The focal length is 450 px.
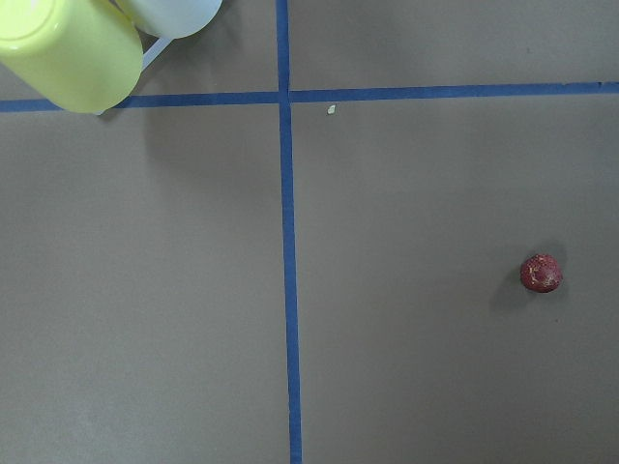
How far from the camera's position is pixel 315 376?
37.9 cm

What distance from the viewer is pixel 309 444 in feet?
1.249

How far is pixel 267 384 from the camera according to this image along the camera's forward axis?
37.9 centimetres

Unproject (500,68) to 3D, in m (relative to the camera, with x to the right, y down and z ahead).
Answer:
(0.159, -0.139, 0.374)

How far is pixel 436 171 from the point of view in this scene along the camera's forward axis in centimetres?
37.6

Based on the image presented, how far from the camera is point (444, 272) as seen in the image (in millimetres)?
378

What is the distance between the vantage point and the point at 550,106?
1.230 ft

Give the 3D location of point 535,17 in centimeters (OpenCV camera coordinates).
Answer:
(18.8, -18.1, 37.3)

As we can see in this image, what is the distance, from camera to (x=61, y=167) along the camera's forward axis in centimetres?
37.5

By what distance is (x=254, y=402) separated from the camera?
380 millimetres

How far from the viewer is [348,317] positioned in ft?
1.242

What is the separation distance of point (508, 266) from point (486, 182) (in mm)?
73

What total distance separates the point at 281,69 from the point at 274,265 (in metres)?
0.164

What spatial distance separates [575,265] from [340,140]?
22.4 cm

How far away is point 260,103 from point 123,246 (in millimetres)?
165

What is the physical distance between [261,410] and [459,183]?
0.253 meters

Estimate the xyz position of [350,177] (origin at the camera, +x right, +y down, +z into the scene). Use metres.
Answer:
(0.034, -0.048, 0.376)

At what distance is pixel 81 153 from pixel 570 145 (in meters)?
0.408
